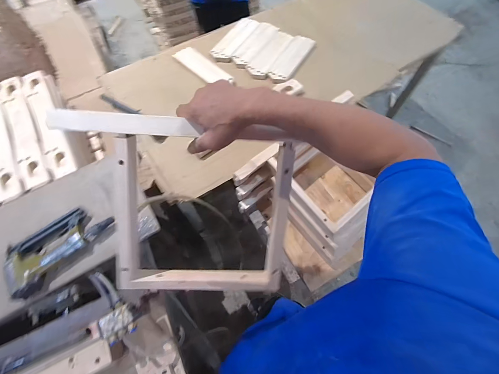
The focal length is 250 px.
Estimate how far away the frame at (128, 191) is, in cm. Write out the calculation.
Opposite edges: (47, 111), (278, 287)
Actual span ≈ 50.7 cm
Apparent span = sqrt((278 - 47)^2 + (287 - 111)^2) = 290 px
Depth = focal length * actual span / apparent span = 250 * 50.7 / 290 = 43.7 cm
